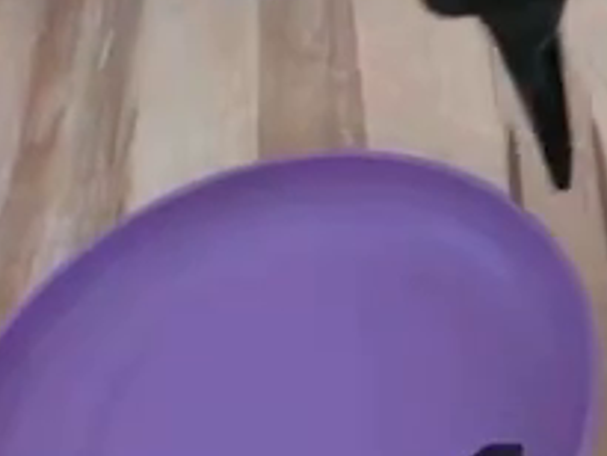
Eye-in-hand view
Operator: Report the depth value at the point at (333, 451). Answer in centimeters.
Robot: Roughly 28.5 cm.
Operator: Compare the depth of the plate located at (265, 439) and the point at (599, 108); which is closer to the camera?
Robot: The plate located at (265, 439).
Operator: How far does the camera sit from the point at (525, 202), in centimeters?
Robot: Roughly 33.6 cm.
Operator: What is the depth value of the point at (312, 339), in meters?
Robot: Roughly 0.317 m.
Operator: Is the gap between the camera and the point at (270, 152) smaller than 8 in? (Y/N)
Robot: N.
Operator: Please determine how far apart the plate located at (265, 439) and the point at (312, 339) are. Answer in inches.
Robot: Roughly 1.5 in.
